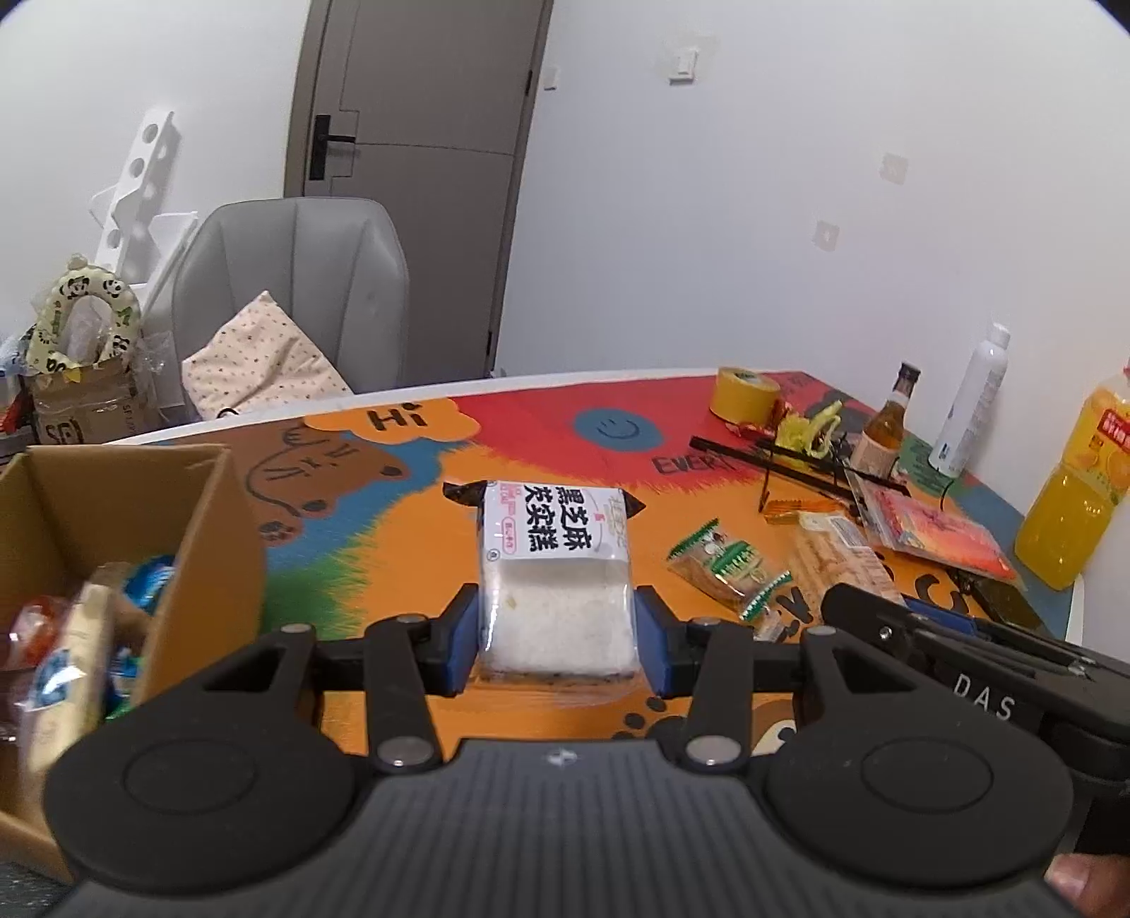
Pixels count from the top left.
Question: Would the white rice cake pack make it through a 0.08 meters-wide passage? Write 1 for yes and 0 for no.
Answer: 1

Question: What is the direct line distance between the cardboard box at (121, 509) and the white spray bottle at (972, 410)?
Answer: 0.903 meters

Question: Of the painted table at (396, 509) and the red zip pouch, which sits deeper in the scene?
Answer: the red zip pouch

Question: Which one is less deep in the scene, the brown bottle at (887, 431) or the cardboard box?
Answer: the cardboard box

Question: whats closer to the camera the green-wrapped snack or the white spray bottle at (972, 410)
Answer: the green-wrapped snack

